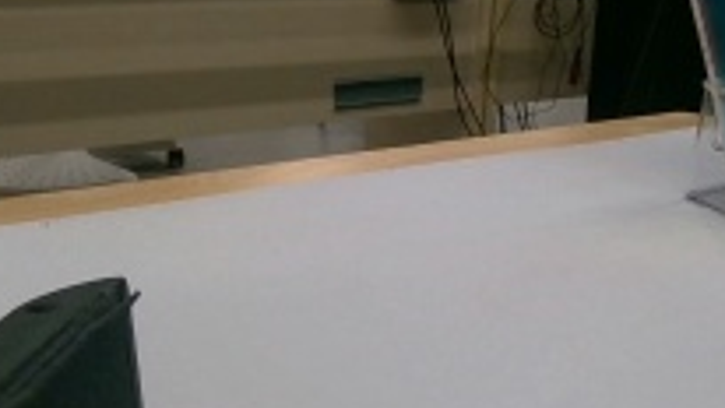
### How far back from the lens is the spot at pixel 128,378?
9.2 centimetres

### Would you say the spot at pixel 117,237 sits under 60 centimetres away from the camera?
Yes

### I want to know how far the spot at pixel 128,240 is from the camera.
38.9 centimetres

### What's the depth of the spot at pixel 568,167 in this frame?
52.1 centimetres

